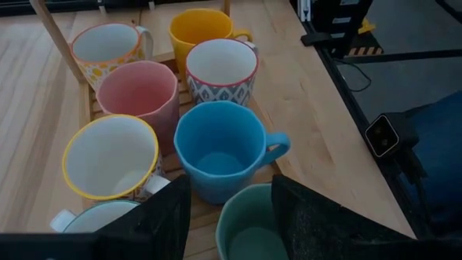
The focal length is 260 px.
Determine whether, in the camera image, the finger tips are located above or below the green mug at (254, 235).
above
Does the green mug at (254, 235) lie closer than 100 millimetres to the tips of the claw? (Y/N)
N
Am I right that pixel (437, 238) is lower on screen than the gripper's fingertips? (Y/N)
Y
